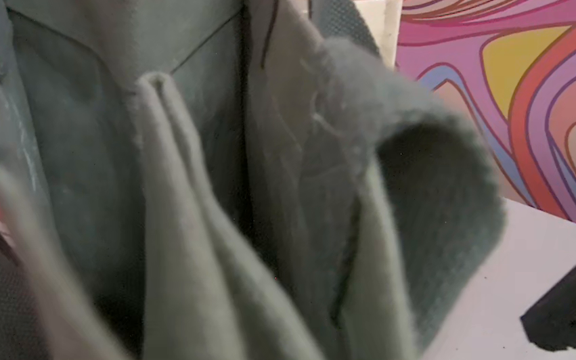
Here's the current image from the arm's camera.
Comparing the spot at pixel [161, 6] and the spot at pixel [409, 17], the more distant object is the spot at pixel [409, 17].
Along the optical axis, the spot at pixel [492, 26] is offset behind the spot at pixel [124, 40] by 19 inches.
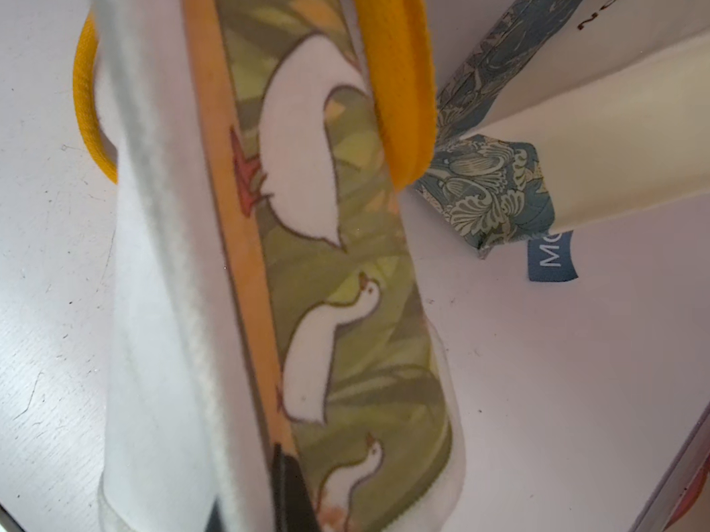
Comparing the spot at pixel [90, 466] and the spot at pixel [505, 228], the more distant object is the spot at pixel [505, 228].
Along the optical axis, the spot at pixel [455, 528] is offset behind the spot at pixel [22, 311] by 4 inches.
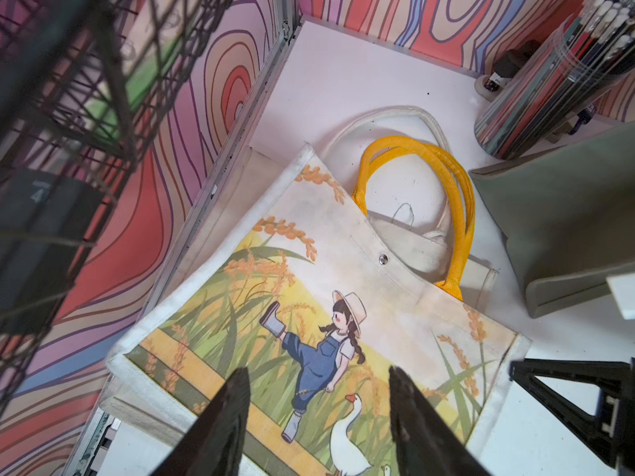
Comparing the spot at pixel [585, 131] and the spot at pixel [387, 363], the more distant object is the spot at pixel [585, 131].
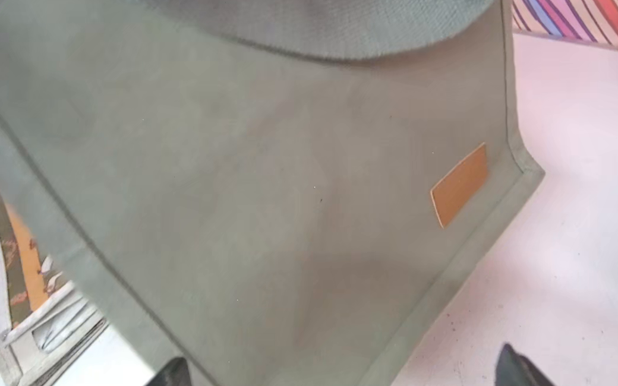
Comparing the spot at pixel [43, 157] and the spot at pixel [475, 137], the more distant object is the spot at pixel [475, 137].
